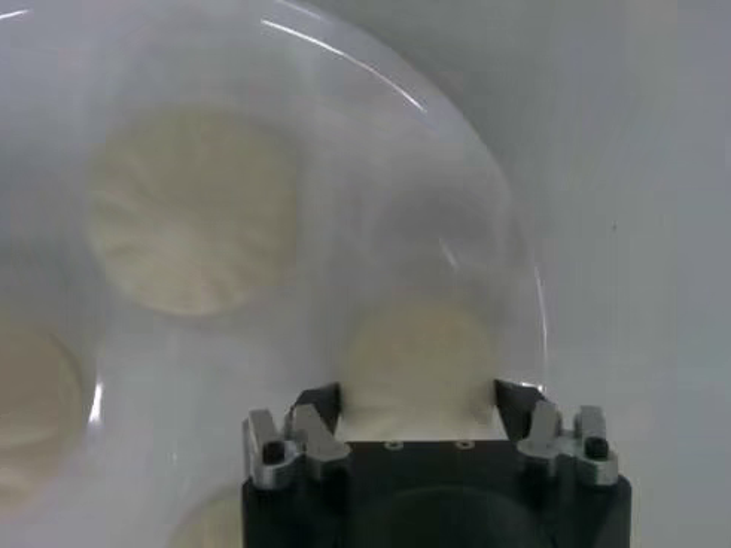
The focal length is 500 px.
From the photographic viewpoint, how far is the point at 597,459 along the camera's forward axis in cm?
14.6

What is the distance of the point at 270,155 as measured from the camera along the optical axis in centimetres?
24.2

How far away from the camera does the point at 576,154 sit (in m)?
0.267

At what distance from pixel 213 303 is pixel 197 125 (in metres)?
0.084

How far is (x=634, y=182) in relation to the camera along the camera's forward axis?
27.8cm

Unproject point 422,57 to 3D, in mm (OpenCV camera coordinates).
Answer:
(28, -106, 241)

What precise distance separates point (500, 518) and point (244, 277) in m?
0.163

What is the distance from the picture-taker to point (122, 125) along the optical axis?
9.27 inches

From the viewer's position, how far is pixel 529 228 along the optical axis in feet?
0.860

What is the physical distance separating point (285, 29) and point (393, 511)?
0.666ft

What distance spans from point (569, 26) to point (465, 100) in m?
0.076

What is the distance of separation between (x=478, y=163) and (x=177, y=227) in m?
0.151

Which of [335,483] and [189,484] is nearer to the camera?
[335,483]

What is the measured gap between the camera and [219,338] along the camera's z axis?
0.809ft

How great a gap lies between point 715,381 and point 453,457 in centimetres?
25.4

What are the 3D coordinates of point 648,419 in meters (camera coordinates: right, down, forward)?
(0.177, 0.091, 0.295)

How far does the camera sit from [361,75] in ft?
0.801

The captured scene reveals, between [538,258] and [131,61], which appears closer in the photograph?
[131,61]

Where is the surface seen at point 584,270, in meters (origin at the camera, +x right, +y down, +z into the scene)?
(0.125, -0.002, 0.273)

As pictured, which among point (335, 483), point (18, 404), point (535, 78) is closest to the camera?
point (335, 483)

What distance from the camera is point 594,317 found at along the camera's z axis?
10.92 inches

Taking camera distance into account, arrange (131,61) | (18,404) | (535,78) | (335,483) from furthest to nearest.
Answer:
1. (535,78)
2. (18,404)
3. (131,61)
4. (335,483)

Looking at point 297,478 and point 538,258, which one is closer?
point 297,478
